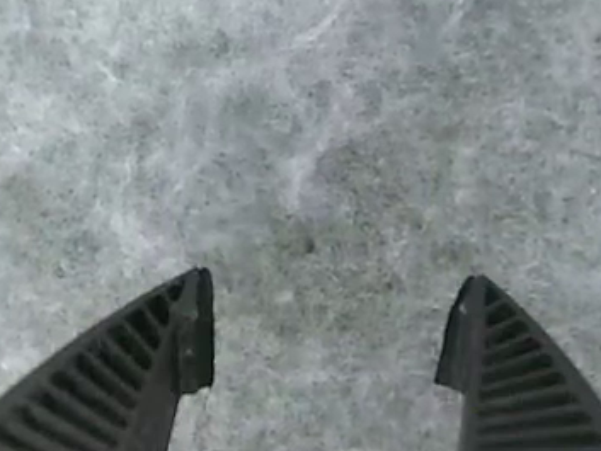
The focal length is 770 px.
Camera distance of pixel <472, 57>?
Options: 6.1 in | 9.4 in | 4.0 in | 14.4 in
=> 6.1 in
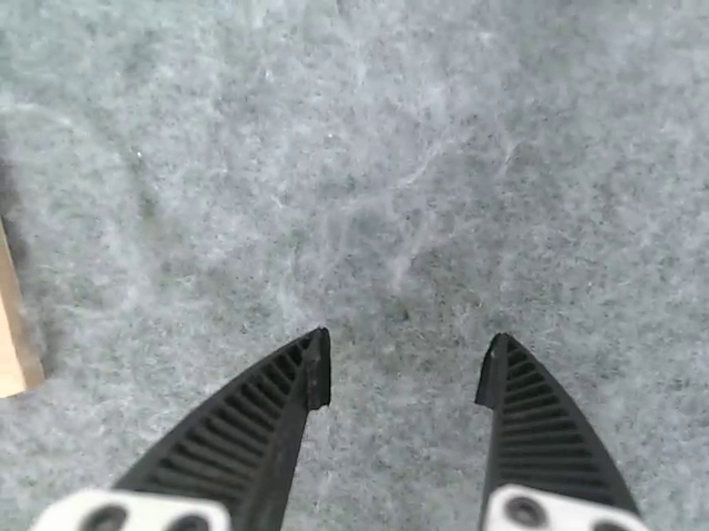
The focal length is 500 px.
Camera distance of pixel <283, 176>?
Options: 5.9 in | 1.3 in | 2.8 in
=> 5.9 in
